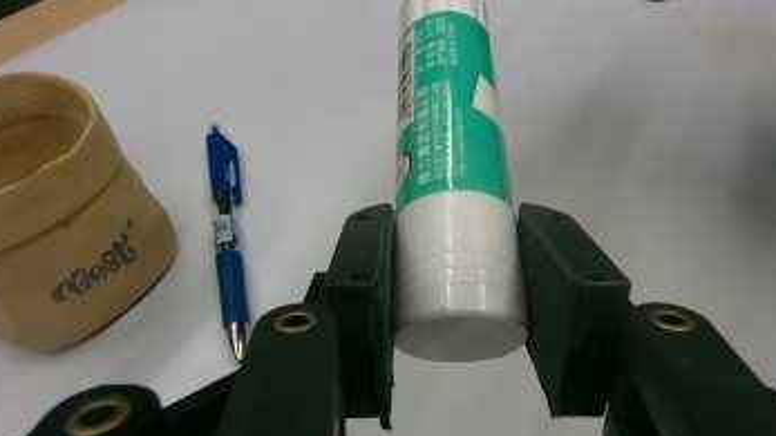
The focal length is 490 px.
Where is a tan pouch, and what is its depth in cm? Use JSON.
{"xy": [61, 251], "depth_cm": 17.1}
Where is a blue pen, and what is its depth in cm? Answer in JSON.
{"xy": [222, 153], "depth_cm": 25.8}
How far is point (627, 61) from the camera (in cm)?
32.6
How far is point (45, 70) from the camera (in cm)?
31.4
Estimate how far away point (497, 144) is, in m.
0.094
